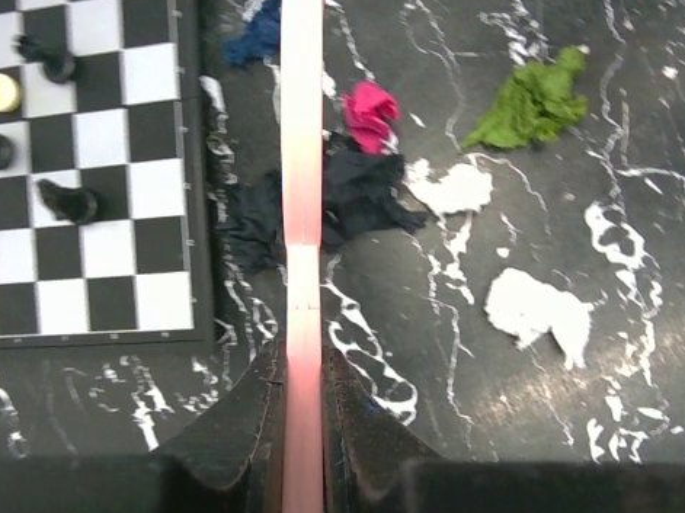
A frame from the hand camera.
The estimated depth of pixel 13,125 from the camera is 0.369 meters.
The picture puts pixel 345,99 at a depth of 0.362 meters.
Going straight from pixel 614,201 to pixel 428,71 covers 0.134 meters.
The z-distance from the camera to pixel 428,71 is 0.357 meters.
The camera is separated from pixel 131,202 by 0.357 meters.
